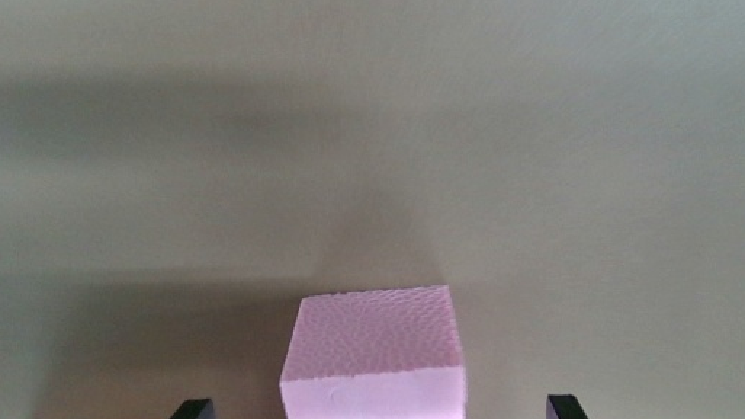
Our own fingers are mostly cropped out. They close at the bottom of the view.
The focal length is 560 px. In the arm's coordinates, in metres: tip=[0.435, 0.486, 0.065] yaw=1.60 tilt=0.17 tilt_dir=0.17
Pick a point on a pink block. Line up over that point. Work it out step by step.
Pink block: at (375, 381)
Where the gripper would land: (382, 392)
Offset right in the picture ≈ -0.002 m
Offset up in the picture ≈ 0.004 m
Picture right, in the arm's axes = (cos(yaw), sin(yaw)) = (cos(1.60), sin(1.60)) = (-0.029, 1.000)
Picture up, in the arm's axes = (-sin(yaw), cos(yaw)) = (-1.000, -0.029)
Move = offset right * picture right + offset up * picture up = -0.002 * (-0.029, 1.000) + 0.004 * (-1.000, -0.029) = (-0.004, -0.002) m
Target = tip + move = (0.435, 0.486) + (-0.004, -0.002) = (0.431, 0.484) m
Distance to move = sqrt((-0.004)^2 + (-0.002)^2) = 0.004 m
Already lined up (within 0.02 m)? 0.004 < 0.02, so yes
